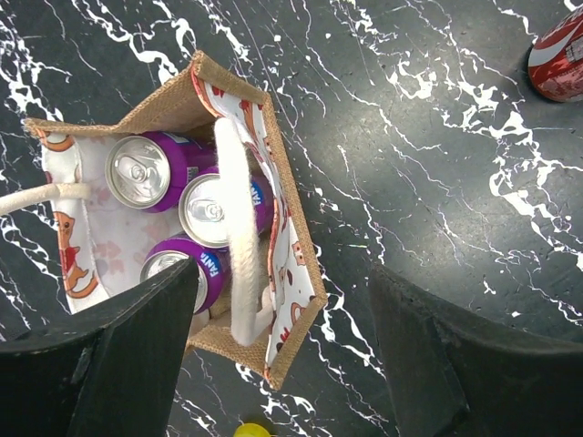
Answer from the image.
Input: What's the approach-axis offset to the red can located at x=556, y=59 from the fingertips? I need it in cm.
Output: Approx. 18.1 cm.
Input: How far must I translate sideways so my jaws align with the purple soda can located at x=150, y=166? I need it in cm.
Output: 9.7 cm to the left.
Input: Still short of the pale handle located at x=16, y=200 after the jaws advance 10 cm straight ahead? True or false?
Output: False.
Input: Would the purple soda can located at x=150, y=166 remain out ahead of the end effector after it moves 20 cm forward? True or false?
Output: False.
Input: The gripper tips — how far from the canvas bag located at x=106, y=237? I need it in cm.
Output: Approx. 20.1 cm.
Input: Which way is the pale handle located at x=16, y=200 from the fingertips, left or right, and how far? I need it in cm.
Output: 16.1 cm to the left.
